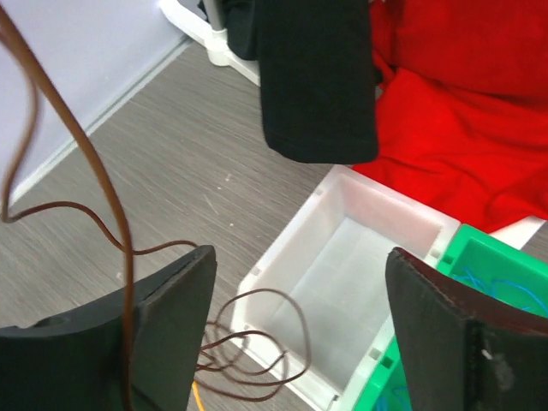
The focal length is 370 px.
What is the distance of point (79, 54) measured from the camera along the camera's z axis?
0.600 meters

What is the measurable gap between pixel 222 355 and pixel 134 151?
0.312m

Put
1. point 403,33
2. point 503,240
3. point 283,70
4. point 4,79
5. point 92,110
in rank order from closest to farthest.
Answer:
1. point 283,70
2. point 503,240
3. point 403,33
4. point 4,79
5. point 92,110

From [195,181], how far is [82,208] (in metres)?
0.149

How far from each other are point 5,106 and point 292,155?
0.498 m

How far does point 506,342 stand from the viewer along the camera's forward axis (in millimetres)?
58

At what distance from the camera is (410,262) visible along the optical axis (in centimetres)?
11.8

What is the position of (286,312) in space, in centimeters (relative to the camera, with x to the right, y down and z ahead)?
(1.3, 10.4, 35.8)

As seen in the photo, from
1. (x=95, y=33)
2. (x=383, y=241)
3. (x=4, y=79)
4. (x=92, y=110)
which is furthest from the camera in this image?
(x=92, y=110)

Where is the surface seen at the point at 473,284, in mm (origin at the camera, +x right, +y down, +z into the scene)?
(180, 71, 317)

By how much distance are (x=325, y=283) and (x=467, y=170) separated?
188mm

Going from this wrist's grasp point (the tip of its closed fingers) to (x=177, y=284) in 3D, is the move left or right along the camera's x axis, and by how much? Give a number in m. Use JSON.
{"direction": "left", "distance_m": 0.038}

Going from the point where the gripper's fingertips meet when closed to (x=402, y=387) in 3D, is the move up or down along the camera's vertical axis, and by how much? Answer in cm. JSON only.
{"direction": "down", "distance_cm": 13.2}

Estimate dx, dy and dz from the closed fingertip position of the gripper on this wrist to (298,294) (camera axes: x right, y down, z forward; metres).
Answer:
(0.015, 0.068, 0.215)

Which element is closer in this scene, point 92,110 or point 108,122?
point 108,122

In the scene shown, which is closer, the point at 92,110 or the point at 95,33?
the point at 95,33

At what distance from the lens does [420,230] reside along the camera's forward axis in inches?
12.21

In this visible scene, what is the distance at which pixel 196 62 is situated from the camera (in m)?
0.599

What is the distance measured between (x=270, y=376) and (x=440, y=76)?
14.33 inches

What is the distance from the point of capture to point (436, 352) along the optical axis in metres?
0.090

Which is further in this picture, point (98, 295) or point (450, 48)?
point (98, 295)

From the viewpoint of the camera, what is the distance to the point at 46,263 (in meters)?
0.463

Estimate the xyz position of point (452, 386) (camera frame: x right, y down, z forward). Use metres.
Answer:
(0.041, 0.041, 0.080)

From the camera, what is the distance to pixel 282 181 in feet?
1.443

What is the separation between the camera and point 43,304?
43.4 cm

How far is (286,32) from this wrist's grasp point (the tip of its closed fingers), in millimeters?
128

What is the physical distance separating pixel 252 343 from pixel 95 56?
0.539 m
